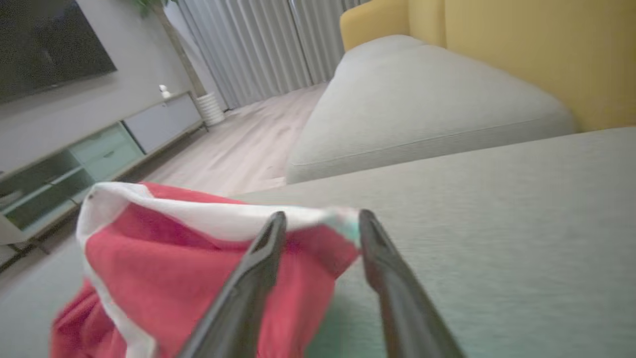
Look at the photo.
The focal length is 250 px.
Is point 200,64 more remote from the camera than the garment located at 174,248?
Yes
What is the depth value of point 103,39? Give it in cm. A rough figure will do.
211 cm
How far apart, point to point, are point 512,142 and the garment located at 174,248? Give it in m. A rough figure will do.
0.50 m
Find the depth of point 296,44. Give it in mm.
3189 mm
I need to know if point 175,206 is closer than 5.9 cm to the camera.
No
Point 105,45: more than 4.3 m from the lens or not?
No
